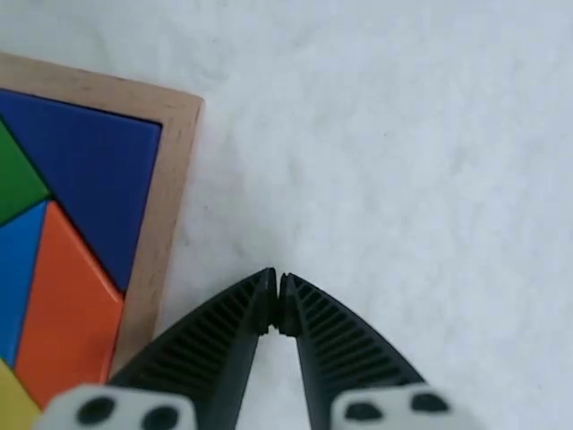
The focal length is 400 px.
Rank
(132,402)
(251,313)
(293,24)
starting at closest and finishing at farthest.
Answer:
1. (132,402)
2. (251,313)
3. (293,24)

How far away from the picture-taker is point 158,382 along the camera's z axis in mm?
82

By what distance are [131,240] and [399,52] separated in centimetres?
9.9

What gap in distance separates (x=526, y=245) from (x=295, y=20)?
0.10m

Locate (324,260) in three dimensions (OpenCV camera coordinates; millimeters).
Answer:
(9, 14, 128)

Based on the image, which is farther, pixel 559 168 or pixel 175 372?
pixel 559 168

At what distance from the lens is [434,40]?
12.9 cm

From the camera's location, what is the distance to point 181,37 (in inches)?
4.73

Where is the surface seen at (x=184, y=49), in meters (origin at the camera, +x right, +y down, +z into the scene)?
(-0.033, -0.049, 0.121)

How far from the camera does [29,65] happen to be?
10.8 cm

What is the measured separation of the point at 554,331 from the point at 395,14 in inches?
4.63

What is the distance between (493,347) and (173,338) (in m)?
0.10

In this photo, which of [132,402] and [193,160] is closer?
[132,402]

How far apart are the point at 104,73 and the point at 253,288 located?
76mm

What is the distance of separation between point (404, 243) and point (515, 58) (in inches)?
2.77

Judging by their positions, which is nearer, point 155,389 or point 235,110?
point 155,389

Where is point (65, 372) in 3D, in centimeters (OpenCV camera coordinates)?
(-6.3, 4.3, 11.2)

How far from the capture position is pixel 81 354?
0.11 m

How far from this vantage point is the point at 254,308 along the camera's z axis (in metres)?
0.11

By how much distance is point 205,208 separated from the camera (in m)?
0.12

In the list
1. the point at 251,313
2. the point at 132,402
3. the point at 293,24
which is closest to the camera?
the point at 132,402

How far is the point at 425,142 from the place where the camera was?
13.0 centimetres

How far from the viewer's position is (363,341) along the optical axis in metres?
0.09
